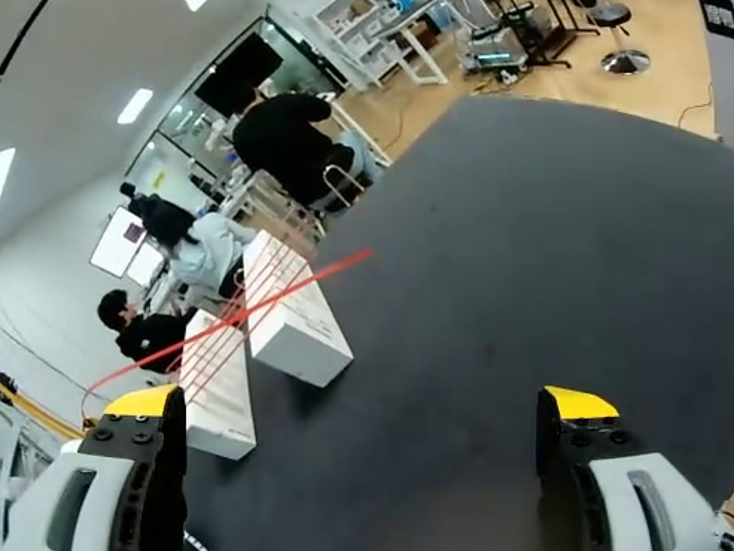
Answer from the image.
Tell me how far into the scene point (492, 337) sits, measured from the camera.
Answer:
281 mm
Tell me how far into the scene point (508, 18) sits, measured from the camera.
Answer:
1509 mm
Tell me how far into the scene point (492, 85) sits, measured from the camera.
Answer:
1997 mm
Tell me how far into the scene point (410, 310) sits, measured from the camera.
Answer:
370 mm
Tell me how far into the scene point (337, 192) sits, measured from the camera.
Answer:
1604 mm
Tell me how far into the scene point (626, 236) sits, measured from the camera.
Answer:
223 mm
